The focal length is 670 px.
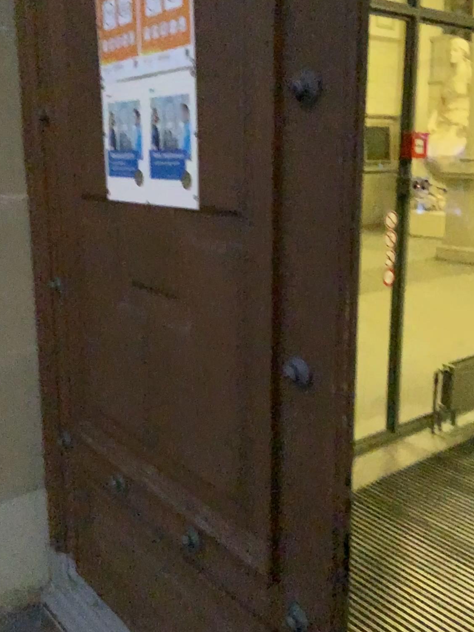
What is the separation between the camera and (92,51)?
1732 mm

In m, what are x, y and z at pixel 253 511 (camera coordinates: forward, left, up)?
(1.48, -0.04, -0.42)

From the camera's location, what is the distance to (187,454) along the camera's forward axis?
167 centimetres

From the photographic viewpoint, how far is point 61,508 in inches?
92.2

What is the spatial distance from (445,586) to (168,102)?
2092 millimetres

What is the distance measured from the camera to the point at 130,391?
1.85 metres

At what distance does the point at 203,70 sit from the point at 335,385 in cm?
70

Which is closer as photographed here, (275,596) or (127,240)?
(275,596)

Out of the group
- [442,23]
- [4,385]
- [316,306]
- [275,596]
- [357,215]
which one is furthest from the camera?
[442,23]

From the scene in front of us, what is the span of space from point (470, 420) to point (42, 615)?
269 cm

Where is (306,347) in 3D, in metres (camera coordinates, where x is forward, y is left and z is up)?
(1.25, -0.13, -0.06)

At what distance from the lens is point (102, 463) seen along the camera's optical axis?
6.73 ft

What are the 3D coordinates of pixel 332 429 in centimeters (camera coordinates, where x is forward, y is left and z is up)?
(121, -17, -20)

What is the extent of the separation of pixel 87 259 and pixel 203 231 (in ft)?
1.93

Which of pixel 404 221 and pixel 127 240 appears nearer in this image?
pixel 127 240

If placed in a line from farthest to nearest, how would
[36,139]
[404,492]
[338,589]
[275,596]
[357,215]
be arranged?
[404,492] → [36,139] → [275,596] → [338,589] → [357,215]

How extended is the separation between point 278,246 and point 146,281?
53 centimetres

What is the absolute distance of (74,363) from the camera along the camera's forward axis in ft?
6.91

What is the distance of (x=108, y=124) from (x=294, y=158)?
0.71 metres

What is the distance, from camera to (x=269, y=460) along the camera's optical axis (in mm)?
1410

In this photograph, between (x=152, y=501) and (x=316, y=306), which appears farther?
(x=152, y=501)

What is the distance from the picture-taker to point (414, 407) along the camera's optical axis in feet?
14.6

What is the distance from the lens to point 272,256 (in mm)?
1283
